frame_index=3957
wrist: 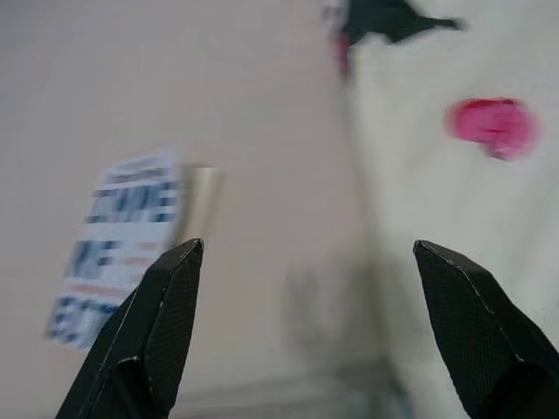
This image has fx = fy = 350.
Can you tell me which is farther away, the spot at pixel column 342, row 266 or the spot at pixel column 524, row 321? spot at pixel column 342, row 266
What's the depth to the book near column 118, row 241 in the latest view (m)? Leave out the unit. 0.345
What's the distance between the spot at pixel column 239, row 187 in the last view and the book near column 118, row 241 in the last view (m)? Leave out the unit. 0.131
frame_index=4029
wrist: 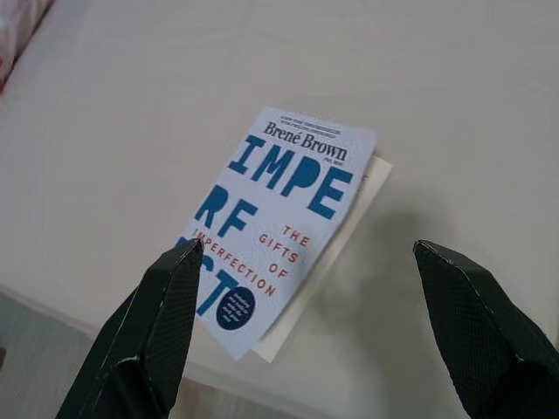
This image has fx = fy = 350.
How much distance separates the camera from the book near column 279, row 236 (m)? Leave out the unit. 0.280
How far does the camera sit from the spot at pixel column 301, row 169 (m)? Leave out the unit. 0.293
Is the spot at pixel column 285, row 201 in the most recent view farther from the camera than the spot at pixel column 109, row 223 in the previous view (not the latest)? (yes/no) No
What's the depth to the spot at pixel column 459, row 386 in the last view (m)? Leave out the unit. 0.084
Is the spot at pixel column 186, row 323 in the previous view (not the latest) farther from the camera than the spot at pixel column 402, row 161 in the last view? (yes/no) No
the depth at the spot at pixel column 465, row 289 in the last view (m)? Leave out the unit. 0.083
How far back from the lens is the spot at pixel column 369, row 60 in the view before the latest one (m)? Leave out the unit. 0.362
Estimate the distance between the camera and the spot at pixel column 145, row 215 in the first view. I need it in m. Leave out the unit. 0.342
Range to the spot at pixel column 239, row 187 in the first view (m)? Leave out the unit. 0.374
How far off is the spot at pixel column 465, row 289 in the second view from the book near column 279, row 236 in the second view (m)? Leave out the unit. 0.202
